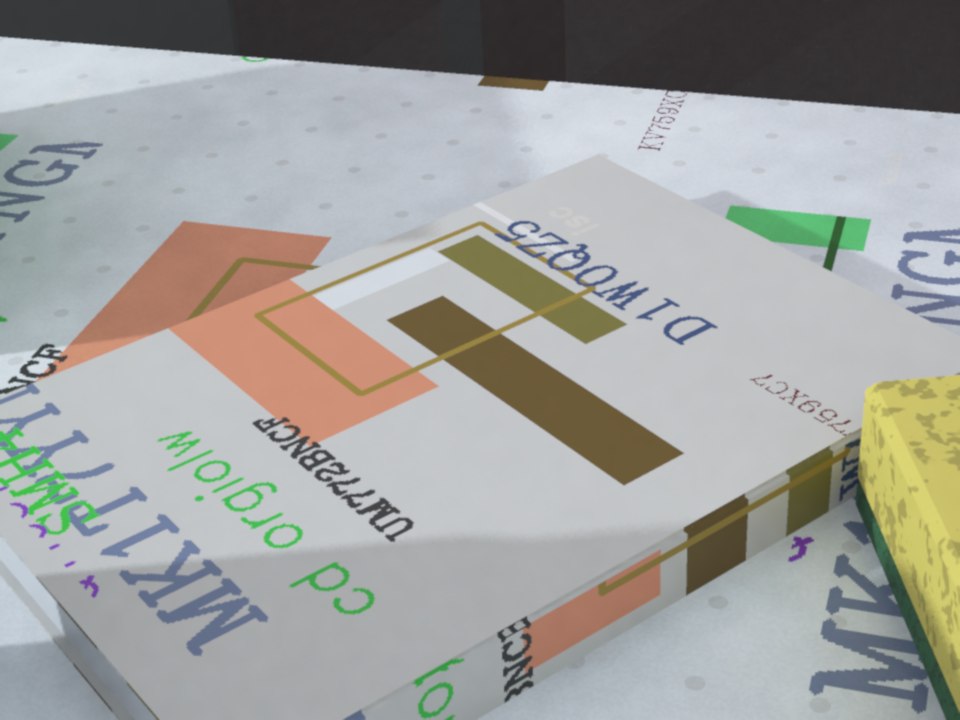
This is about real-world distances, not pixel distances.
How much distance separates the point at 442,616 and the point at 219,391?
90 mm

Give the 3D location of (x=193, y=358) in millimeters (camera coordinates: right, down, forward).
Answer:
(-64, 0, 376)

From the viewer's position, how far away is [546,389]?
359mm

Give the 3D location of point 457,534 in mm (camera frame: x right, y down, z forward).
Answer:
(-4, 33, 320)

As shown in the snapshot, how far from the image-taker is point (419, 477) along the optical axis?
33.6cm

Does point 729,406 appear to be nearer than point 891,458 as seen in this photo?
No

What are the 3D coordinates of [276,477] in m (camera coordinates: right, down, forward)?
(-0.041, 0.023, 0.338)

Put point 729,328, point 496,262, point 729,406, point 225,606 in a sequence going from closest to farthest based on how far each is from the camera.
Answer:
point 225,606 < point 729,406 < point 729,328 < point 496,262

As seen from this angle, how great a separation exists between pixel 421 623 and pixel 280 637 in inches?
0.98

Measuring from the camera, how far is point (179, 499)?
334 millimetres

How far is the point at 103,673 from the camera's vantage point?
311 millimetres

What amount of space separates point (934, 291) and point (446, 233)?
12.1 cm

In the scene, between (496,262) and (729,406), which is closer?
(729,406)

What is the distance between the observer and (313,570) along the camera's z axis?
0.314 meters

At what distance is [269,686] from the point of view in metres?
0.289

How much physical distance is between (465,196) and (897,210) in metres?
0.117

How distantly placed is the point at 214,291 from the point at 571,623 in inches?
6.48

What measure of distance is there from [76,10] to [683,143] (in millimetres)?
1452

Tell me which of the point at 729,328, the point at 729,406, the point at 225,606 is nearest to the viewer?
the point at 225,606

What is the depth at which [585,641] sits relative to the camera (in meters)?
0.313

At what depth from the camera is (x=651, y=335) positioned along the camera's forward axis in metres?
0.375

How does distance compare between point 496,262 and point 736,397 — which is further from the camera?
point 496,262

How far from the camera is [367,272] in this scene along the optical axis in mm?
404
